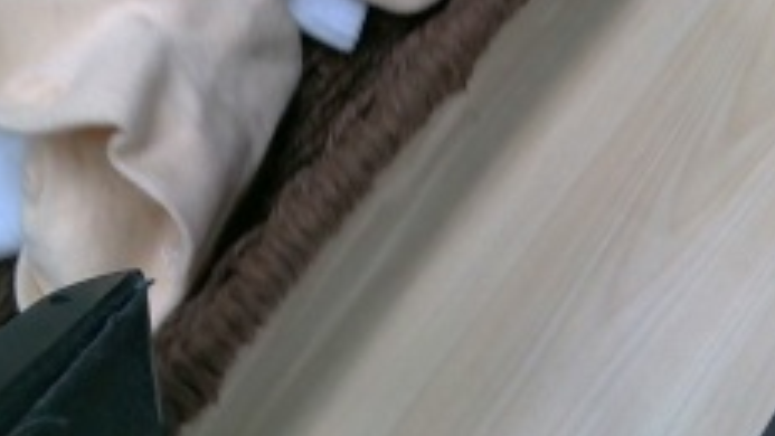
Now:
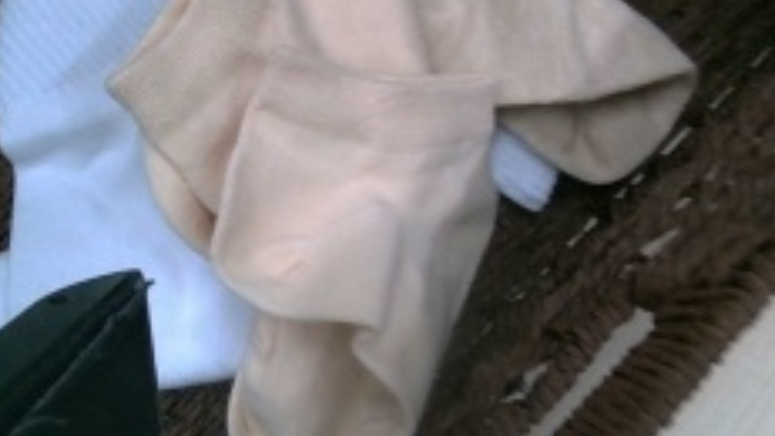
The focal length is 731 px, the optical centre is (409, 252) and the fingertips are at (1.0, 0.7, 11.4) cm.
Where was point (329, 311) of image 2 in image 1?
[72, 115]
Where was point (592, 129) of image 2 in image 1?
out of view
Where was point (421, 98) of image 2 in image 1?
out of view
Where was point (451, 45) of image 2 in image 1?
out of view
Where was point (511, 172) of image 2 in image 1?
[316, 11]
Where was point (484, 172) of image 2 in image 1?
[277, 4]
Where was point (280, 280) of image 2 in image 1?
[33, 105]
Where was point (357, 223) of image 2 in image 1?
[116, 42]
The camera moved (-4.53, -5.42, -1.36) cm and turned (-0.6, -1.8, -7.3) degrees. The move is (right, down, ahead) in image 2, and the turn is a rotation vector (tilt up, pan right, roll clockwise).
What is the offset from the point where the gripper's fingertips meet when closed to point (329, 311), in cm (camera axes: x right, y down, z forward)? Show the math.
Match in image 1: (72, 115)
Lens distortion: small
With the camera's turn undone = (72, 115) rotated by (0.6, 1.8, 7.3) degrees = (119, 69)
Parallax in y = 69 - 311 = -242 px
Pixels from centre = 69 - 252 = -183 px
Depth = (focal length · move down - pixels from centre · move ahead) / parallax = (731 · (-5.42) - (-183) · (-1.36)) / (-242) = (-3962.02 - 248.88) / (-242) = -4210.9 / (-242) = 17.4 cm
Right of the camera = (x - centre x) · depth / focal length = (329 - 409) · 17.4 / 731 = -1.9 cm
Down from the camera = (y - centre y) · depth / focal length = (311 - 252) · 17.4 / 731 = 1.4 cm
From the fingertips = (right, down, depth) - fingertips = (-1.9, 1.4, 17.4) - (1.0, 0.7, 11.4) = (-2.9, 0.7, 6.0) cm
Between the fingers? no
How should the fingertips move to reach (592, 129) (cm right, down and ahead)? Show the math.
Match in image 1: out of view, so can't triangulate
Depth ≈ 23.7 cm
Right of the camera = (x - centre x) · depth / focal length = (592 - 409) · 23.7 / 731 = 5.9 cm
Down from the camera = (y - centre y) · depth / focal length = (129 - 252) · 23.7 / 731 = -4.0 cm
From the fingertips = (right, down, depth) - fingertips = (5.9, -4.0, 23.7) - (1.0, 0.7, 11.4) = (4.9, -4.7, 12.3) cm
Between the fingers? no
